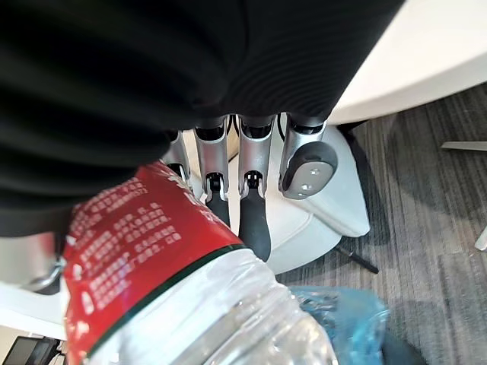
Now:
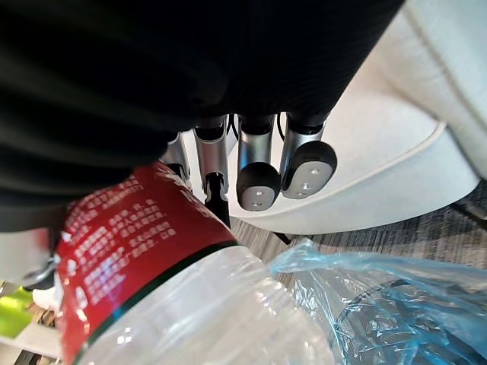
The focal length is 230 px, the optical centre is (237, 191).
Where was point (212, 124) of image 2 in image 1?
on the gripper
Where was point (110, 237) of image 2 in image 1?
moved
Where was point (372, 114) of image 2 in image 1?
[281, 213]
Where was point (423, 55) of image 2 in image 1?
hidden
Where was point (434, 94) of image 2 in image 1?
[304, 205]
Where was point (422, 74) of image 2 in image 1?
hidden
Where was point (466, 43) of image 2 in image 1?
hidden
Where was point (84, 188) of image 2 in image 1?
on the gripper
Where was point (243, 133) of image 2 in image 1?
on the gripper
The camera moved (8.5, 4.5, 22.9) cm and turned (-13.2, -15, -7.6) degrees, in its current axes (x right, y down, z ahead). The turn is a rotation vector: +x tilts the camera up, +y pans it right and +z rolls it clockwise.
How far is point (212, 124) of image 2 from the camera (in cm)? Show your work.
In image 1: it moves with the camera, so can't triangulate
Depth ≈ 10.8 cm
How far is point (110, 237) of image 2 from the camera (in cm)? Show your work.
In image 1: it moved, so can't triangulate
Depth ≈ 6.9 cm
